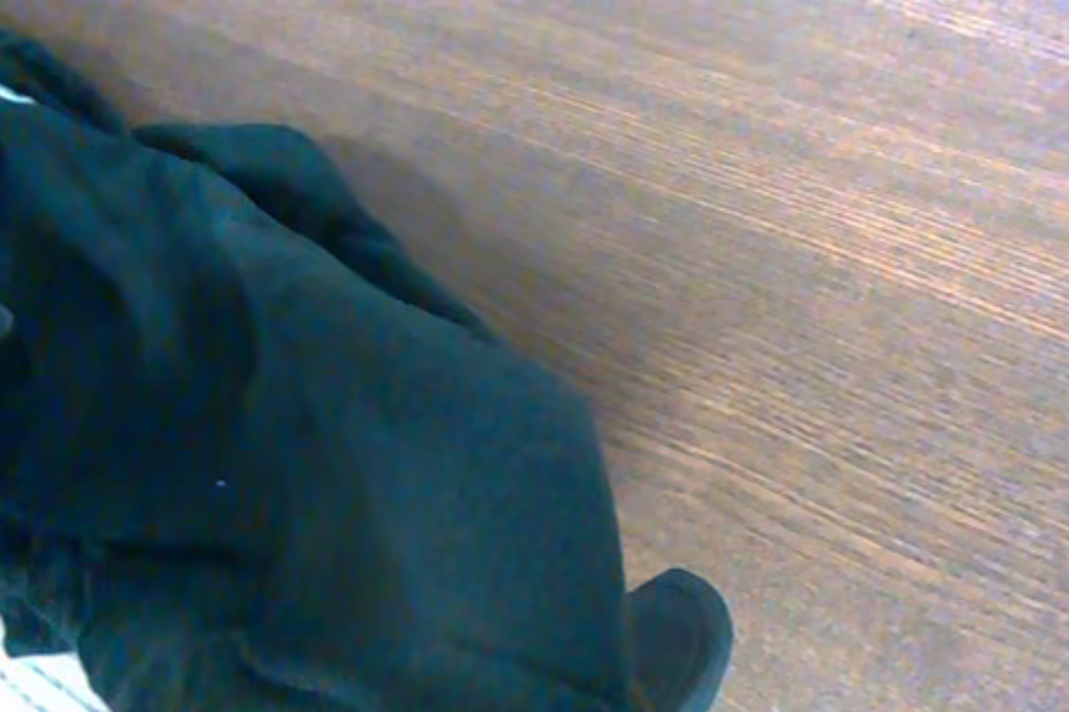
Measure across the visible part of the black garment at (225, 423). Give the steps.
Actual size ≈ 19.6 cm
Edge pixels: (11, 648), (398, 243)
Size in the image = √((398 - 11)² + (648 - 243)²) = 560 px
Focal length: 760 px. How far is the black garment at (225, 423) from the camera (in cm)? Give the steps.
Depth = focal length · actual size / size in the image = 760 · 19.6 / 560 = 26.6 cm
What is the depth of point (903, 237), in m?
0.276
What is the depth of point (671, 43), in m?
0.314
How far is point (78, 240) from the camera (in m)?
0.276
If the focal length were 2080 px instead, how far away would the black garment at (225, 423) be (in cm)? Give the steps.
Depth = focal length · actual size / size in the image = 2080 · 19.6 / 560 = 72.8 cm
